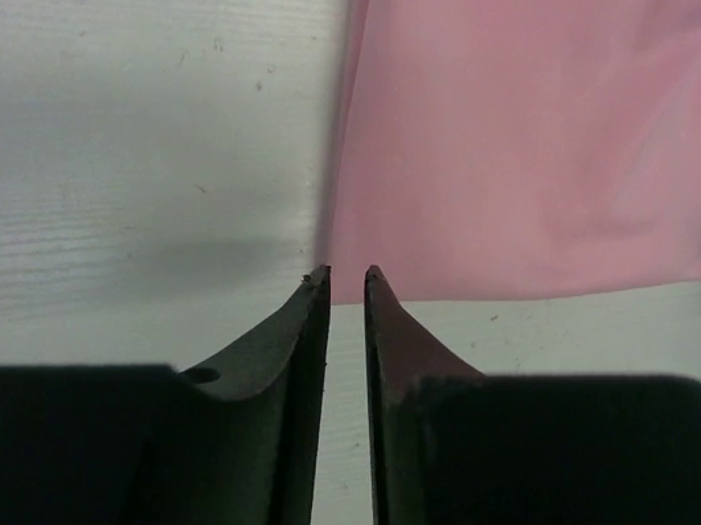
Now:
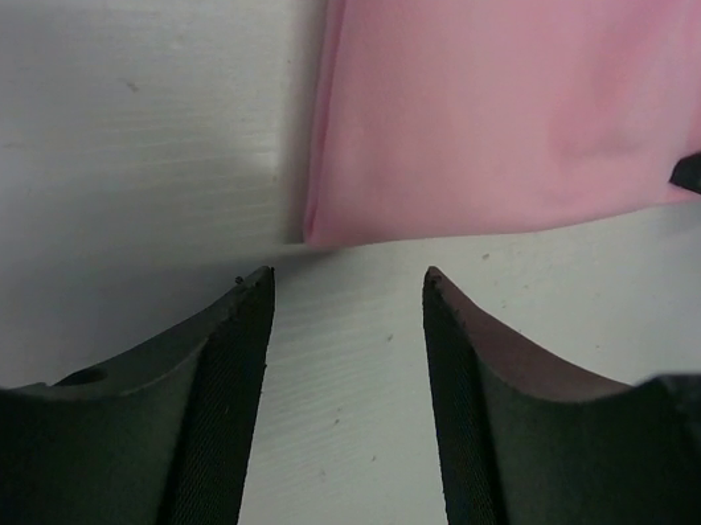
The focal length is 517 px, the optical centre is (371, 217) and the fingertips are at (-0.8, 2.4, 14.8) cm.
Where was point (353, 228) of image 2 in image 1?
[358, 286]
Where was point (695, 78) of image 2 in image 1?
out of view
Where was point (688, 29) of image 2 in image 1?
[692, 124]
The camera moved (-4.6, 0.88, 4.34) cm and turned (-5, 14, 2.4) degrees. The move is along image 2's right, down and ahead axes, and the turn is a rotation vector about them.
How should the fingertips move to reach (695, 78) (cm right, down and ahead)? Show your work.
Match in image 1: out of view, so can't triangulate
Depth by eye ≈ 22.4 cm
Right of the camera ≈ 14.2 cm
Down from the camera ≈ -6.1 cm
From the fingertips = (right, down, depth) - fingertips = (14.2, -6.1, 22.4) - (-0.8, 2.4, 14.8) = (15.0, -8.5, 7.6) cm
Between the fingers? no
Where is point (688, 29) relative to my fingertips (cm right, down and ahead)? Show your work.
Match in image 1: (692, 124)
Lens distortion: small
Corrected for the turn = (692, 124) rotated by (5, -14, -2.4) degrees = (537, 79)
Parallax in x = 537 - 688 = -151 px
Pixels from centre = 537 - 371 = 166 px
Depth = (focal length * move right - pixels from centre * move ahead) / parallax = (517 * (-4.6) - 166 * 4.34) / (-151) = (-2378.2 - 720.44) / (-151) = -3098.64 / (-151) = 20.5 cm
Right of the camera ≈ 12.8 cm
Down from the camera ≈ -7.5 cm
From the fingertips = (right, down, depth) - fingertips = (12.8, -7.5, 20.5) - (-0.8, 2.4, 14.8) = (13.6, -9.9, 5.7) cm
Between the fingers? no
